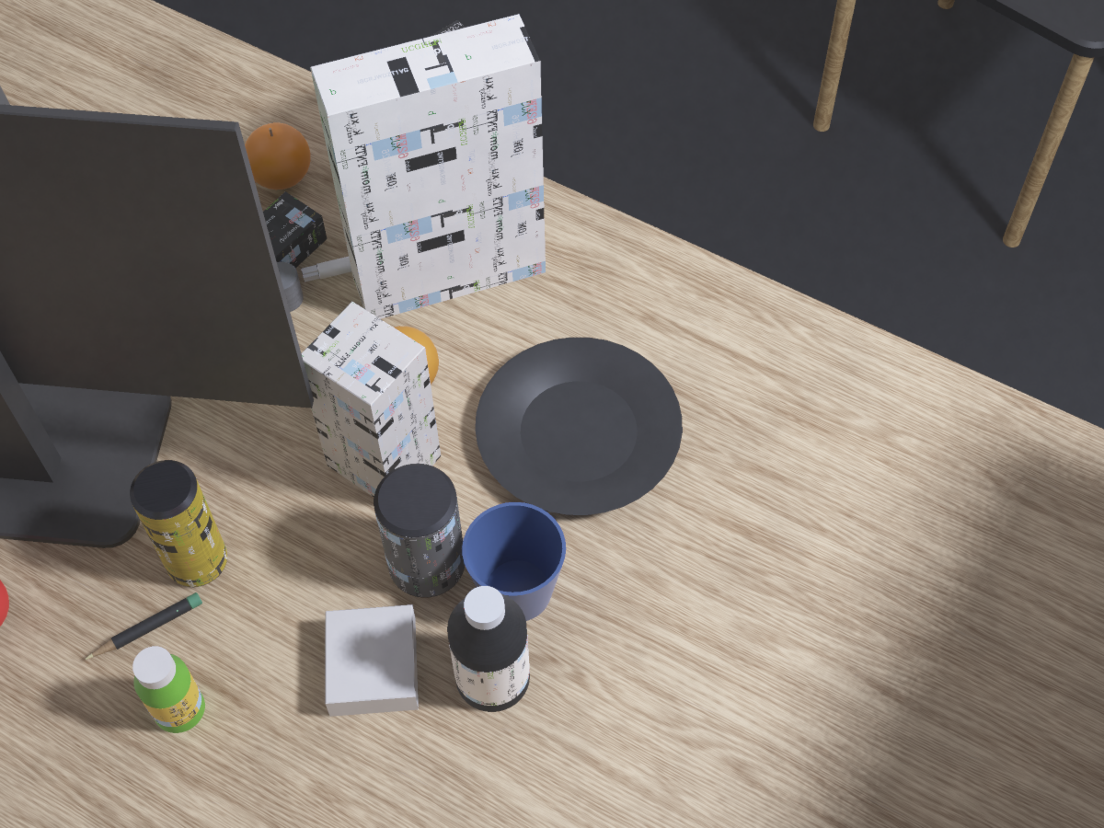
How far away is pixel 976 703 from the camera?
1269 mm

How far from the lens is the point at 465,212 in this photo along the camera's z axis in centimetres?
138.1

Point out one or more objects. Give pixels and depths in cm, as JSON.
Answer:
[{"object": "bottle", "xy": [167, 690], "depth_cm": 120.3}]

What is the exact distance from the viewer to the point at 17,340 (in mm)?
1225

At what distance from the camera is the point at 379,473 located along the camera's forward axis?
1317 millimetres

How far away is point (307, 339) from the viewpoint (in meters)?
1.46

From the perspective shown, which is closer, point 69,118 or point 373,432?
point 69,118

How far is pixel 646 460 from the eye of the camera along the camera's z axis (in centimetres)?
137.7

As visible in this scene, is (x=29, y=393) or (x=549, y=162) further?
(x=549, y=162)

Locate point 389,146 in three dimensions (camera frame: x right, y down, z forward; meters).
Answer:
(-0.133, -0.218, 1.277)

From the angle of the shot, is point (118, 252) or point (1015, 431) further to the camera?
point (1015, 431)

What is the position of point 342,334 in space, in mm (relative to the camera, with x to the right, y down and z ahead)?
(-167, -64, 1249)

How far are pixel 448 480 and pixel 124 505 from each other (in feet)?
1.03

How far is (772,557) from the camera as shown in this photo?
1339 mm

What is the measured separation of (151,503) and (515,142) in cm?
42.5

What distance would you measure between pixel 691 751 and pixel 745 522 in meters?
0.21

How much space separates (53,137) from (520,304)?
22.06 inches

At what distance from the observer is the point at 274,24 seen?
281.4cm
